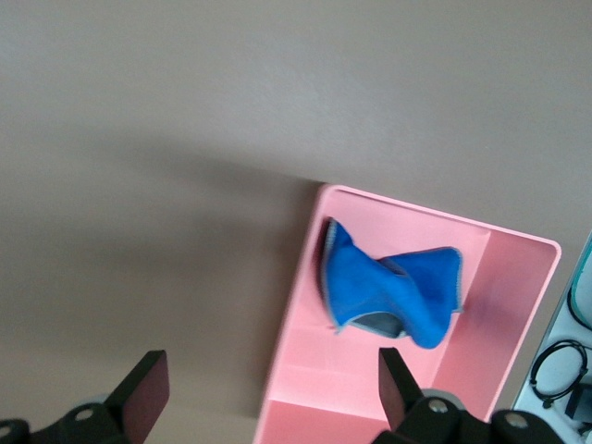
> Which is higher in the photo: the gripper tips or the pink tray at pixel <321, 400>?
The gripper tips.
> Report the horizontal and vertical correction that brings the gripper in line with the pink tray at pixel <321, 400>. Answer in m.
Right: 0.05 m and down: 0.21 m.
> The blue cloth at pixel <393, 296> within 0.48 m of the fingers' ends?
Yep.
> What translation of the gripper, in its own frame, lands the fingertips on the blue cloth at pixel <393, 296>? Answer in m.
Right: 0.11 m, down: 0.04 m and forward: 0.20 m.
